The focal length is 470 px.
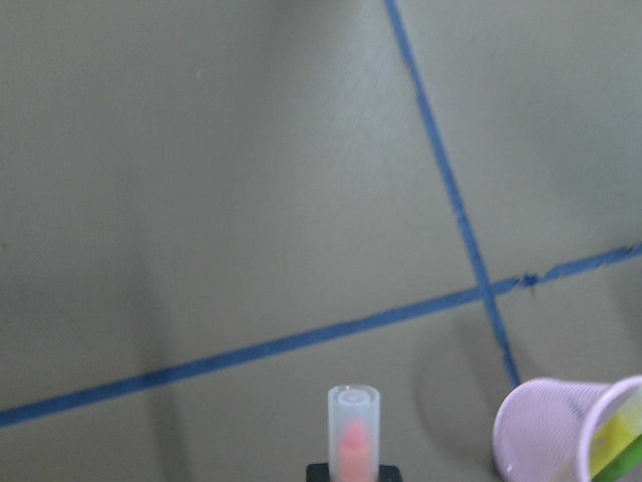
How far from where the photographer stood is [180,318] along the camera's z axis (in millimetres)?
319

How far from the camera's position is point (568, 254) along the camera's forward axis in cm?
36.4

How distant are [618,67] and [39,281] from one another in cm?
50.0

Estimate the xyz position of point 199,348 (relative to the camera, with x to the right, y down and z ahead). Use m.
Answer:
(-0.083, 0.071, 0.316)

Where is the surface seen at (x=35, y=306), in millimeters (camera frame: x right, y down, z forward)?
(-190, 42, 310)

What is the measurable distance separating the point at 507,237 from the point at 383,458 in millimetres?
187

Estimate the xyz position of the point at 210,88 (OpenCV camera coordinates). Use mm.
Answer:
(-87, -120, 363)

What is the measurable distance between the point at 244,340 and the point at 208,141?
0.497 feet

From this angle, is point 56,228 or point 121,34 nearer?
point 56,228

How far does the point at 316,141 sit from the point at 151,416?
22.7 centimetres

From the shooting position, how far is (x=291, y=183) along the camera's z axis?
13.87 inches

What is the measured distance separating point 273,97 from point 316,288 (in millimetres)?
155

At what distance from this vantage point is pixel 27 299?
12.23 inches

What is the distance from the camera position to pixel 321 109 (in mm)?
370

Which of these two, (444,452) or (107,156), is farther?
(107,156)

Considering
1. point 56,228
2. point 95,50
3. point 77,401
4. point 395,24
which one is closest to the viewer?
point 77,401

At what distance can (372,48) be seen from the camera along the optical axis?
38.9cm

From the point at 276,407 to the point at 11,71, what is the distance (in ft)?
1.031

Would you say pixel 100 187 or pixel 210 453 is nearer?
pixel 210 453

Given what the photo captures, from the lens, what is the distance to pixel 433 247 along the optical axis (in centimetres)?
35.3

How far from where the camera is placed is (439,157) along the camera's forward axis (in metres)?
0.372

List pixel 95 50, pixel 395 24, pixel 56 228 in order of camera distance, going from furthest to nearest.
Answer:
pixel 395 24, pixel 95 50, pixel 56 228

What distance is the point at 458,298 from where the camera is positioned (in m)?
0.345
